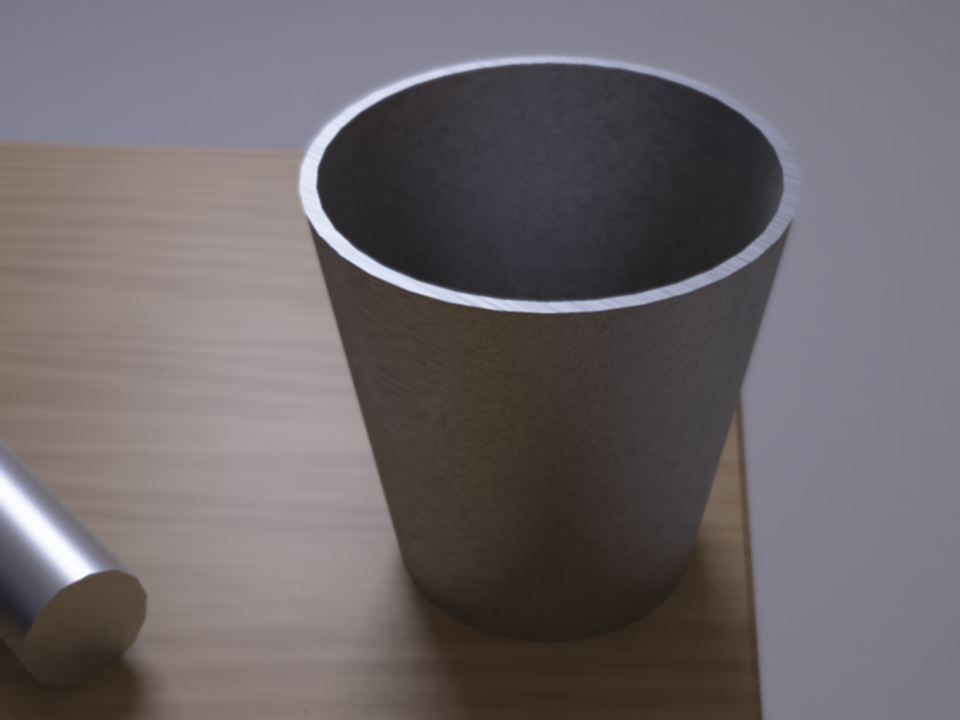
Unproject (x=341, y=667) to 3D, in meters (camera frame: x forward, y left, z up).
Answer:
(0.314, 0.028, -0.062)

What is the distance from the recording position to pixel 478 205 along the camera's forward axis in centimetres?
33.5

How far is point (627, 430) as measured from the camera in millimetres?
275

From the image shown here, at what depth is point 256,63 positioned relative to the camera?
2.52m

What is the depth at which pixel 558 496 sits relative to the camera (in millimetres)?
285

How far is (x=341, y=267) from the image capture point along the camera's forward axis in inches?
10.62

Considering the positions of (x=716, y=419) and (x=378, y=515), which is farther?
(x=378, y=515)

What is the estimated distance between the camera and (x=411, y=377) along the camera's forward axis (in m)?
0.28

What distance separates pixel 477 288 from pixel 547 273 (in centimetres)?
1.6

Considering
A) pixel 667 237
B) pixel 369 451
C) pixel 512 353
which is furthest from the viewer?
pixel 369 451

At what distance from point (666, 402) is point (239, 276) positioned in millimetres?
183

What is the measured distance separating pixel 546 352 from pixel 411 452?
0.04 metres

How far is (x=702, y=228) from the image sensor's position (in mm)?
321

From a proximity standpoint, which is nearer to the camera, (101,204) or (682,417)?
(682,417)

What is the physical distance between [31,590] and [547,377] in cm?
11.1

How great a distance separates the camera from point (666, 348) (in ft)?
0.86

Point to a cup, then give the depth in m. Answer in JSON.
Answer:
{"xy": [548, 403], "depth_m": 0.267}

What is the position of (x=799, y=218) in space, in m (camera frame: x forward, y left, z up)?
(2.127, -0.433, 0.192)
